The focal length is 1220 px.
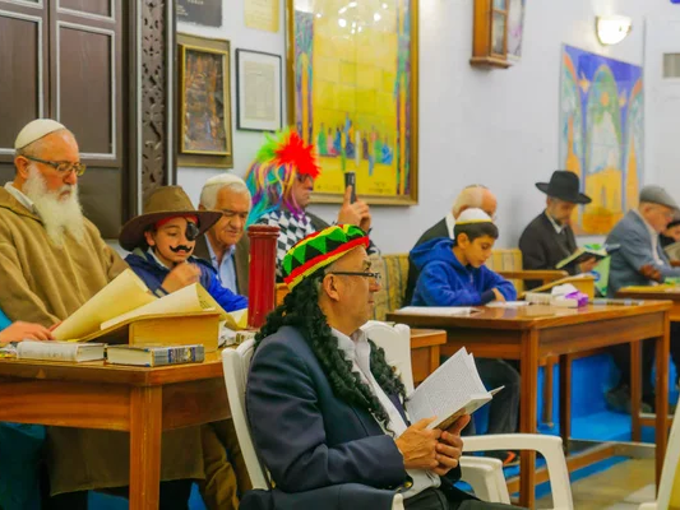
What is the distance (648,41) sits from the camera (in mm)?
10931

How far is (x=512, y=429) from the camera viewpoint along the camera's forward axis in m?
5.53

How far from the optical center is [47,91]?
4.50 m

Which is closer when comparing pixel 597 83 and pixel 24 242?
pixel 24 242

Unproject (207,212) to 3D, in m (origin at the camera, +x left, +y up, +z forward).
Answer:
(0.46, 0.15, 4.24)

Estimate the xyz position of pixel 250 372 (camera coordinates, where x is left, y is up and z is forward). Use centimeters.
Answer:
(20, -27, 279)

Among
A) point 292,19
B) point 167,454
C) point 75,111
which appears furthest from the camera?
point 292,19

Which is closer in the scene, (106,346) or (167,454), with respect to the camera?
(106,346)

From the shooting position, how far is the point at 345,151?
6660 millimetres

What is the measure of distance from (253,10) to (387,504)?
149 inches

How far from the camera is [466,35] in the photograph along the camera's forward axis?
782 centimetres

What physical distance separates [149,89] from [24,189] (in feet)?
3.37

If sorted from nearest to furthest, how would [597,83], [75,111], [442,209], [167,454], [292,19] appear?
[167,454] < [75,111] < [292,19] < [442,209] < [597,83]

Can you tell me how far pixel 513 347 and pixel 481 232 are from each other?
0.93 m

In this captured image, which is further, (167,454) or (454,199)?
(454,199)

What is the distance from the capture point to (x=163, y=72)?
4981 millimetres

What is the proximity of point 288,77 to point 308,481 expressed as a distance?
3772mm

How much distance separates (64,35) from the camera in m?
4.59

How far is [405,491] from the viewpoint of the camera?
282 centimetres

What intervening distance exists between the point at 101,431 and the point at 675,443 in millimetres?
1700

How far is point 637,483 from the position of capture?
5891 mm

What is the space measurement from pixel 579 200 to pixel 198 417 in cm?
546

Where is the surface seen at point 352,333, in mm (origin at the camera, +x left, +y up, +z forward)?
(-32, -195, 3037)
